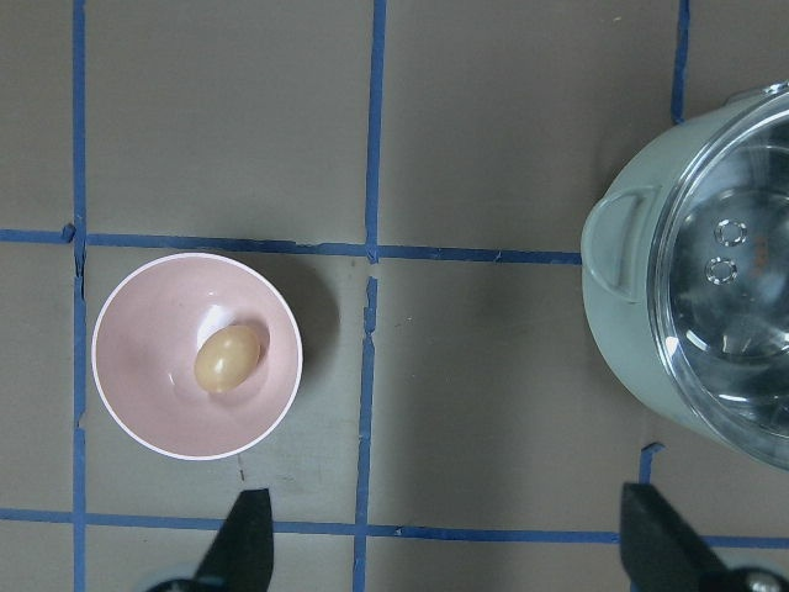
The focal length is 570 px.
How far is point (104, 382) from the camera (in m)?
0.407
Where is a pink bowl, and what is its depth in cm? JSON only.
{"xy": [157, 320], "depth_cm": 45.3}
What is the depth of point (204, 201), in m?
0.464
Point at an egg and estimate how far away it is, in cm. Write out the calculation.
Location: (226, 360)
Opposite edges: (200, 385), (254, 332)
Span in the image = √((254 - 200)² + (385 - 332)²) = 76 px
Actual span ≈ 5.7 cm
Depth = focal length · actual span / span in the image = 570 · 5.7 / 76 = 42.8 cm
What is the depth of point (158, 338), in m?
0.458
